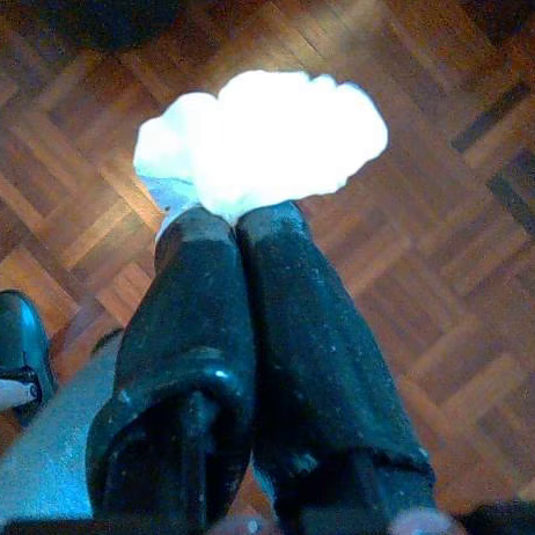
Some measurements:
> I want to know how far the crumpled white tissue near [259, 141] is from the camera.
The crumpled white tissue near [259, 141] sits about 8.1 cm away.
> Please tell me how long the crumpled white tissue near [259, 141] is.
4.8 cm end to end.
